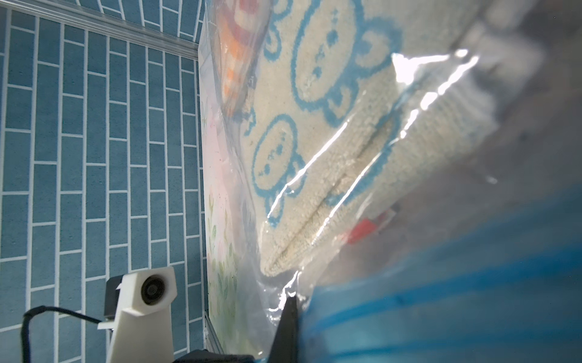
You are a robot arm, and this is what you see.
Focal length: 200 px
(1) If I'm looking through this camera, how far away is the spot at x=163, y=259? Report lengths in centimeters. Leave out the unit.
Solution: 53.5
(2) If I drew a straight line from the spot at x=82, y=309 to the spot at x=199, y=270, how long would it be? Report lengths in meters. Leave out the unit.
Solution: 0.238
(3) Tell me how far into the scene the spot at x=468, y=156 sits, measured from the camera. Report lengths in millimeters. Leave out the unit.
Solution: 62
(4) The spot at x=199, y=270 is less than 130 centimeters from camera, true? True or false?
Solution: True
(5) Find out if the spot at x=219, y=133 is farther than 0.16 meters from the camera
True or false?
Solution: True
